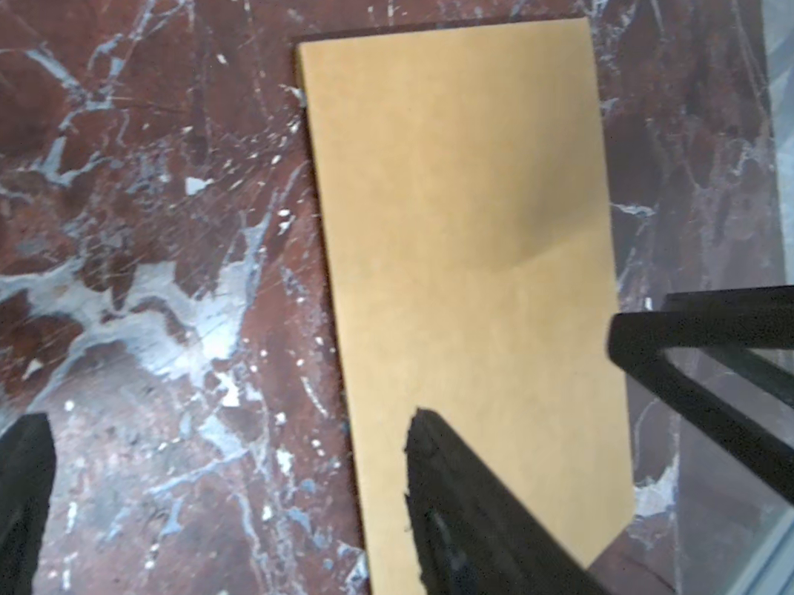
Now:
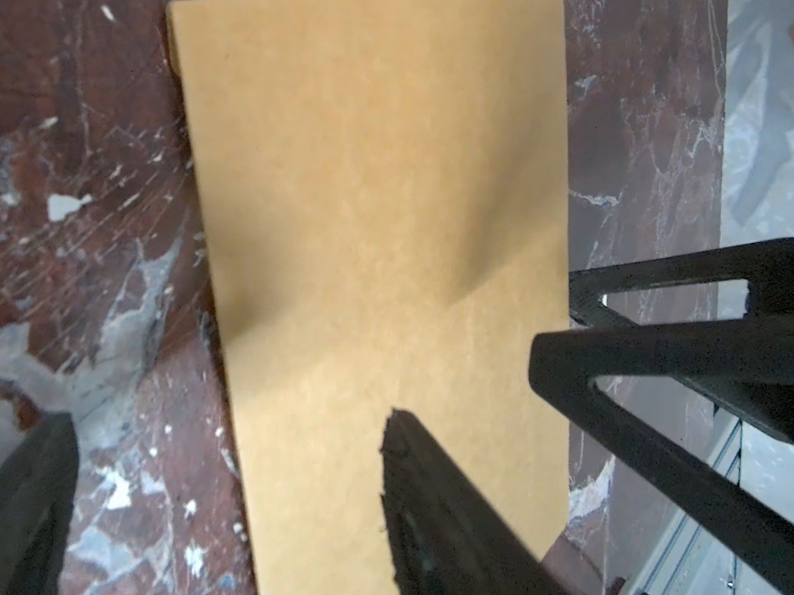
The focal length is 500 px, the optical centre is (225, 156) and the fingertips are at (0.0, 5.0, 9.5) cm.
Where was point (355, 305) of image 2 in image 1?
[426, 264]
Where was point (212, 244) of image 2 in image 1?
[324, 208]
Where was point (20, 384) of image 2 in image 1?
[169, 303]
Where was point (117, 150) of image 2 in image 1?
[228, 149]
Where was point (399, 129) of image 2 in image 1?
[457, 135]
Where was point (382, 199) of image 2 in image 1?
[445, 186]
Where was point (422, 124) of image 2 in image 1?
[474, 133]
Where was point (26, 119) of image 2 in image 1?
[174, 127]
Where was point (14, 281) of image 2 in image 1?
[166, 232]
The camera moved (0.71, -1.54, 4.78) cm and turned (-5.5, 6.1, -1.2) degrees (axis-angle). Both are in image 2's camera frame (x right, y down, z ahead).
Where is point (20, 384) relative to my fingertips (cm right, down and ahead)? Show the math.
Match in image 1: (169, 303)
Lens distortion: small
Without the rotation = (169, 303) rotated by (5.5, -6.1, 1.2) degrees = (114, 252)
Parallax in y = 252 − 384 = -132 px
Pixels from centre = 252 − 156 = 96 px
Depth = (focal length × move down − pixels from centre × move ahead) / parallax = (500 × (-1.54) − 96 × 4.78) / (-132) = (-770 − 458.88) / (-132) = -1228.88 / (-132) = 9.3 cm
Right of the camera ≈ -3.8 cm
Down from the camera ≈ 4.0 cm
From the fingertips = (right, down, depth) − fingertips = (-3.8, 4.0, 9.3) − (0.0, 5.0, 9.5) = (-3.8, -1.0, -0.2) cm
Between the fingers? maybe
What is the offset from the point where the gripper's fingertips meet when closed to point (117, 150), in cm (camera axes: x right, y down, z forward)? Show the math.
Match in image 1: (228, 149)
Lens distortion: small
Without the rotation = (228, 149) rotated by (5.5, -6.1, 1.2) degrees = (175, 100)
Parallax in x = 175 − 117 = 58 px
Pixels from centre = 175 − 225 = -50 px
Depth = (focal length × move right − pixels from centre × move ahead) / parallax = (500 × 0.71 − (-50) × 4.78) / 58 = (355 − (-239)) / 58 = 594 / 58 = 10.2 cm
Right of the camera = (x − centre x) × depth / focal length = (117 − 225) × 10.2 / 500 = -2.2 cm
Down from the camera = (y − centre y) × depth / focal length = (150 − 156) × 10.2 / 500 = -0.1 cm
From the fingertips = (right, down, depth) − fingertips = (-2.2, -0.1, 10.2) − (0.0, 5.0, 9.5) = (-2.2, -5.1, 0.7) cm
Between the fingers? no
